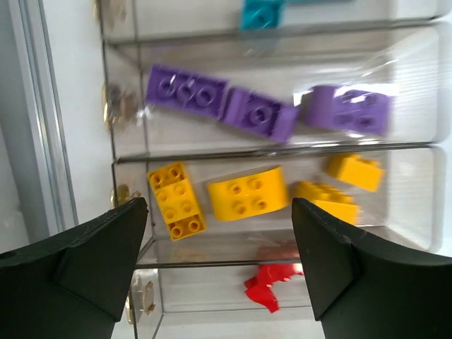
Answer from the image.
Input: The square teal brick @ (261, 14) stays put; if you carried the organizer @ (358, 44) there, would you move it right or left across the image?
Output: Left
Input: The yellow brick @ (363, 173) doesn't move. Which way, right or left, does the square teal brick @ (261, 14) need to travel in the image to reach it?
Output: Right
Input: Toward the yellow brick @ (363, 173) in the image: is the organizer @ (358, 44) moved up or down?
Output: Down
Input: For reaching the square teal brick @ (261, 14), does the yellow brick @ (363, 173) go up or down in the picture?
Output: Up
